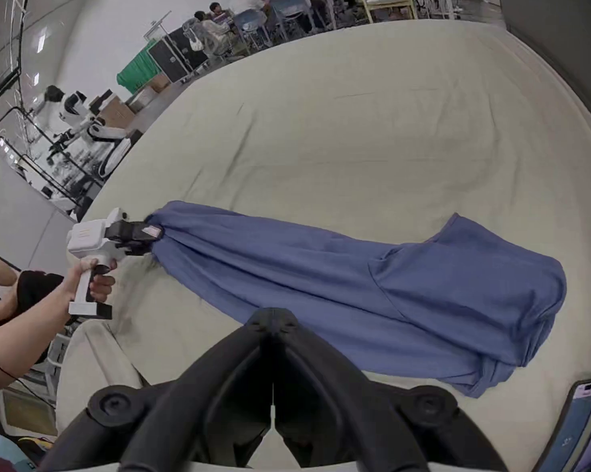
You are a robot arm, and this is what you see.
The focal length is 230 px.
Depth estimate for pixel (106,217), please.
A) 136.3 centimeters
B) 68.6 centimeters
B
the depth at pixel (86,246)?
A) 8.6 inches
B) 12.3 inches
B
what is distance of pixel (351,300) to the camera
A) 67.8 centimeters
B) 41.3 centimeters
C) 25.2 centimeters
C
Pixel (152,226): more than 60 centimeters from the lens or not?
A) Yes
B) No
B
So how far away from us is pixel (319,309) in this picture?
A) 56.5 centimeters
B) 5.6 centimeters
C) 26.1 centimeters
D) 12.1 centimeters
C
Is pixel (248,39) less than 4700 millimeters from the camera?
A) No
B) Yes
B
